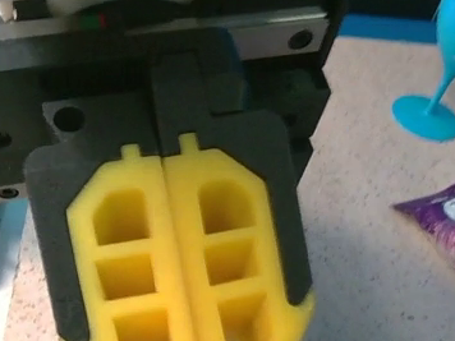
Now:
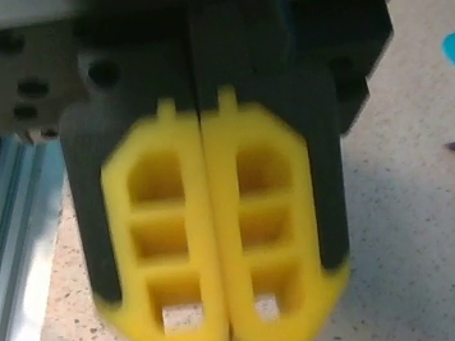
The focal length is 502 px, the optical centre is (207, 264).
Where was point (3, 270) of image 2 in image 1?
out of view
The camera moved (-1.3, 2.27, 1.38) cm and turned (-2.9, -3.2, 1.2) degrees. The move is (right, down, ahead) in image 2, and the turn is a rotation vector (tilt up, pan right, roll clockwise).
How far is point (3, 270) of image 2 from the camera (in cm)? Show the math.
In image 1: out of view, so can't triangulate
Depth by eye ≈ 33.9 cm
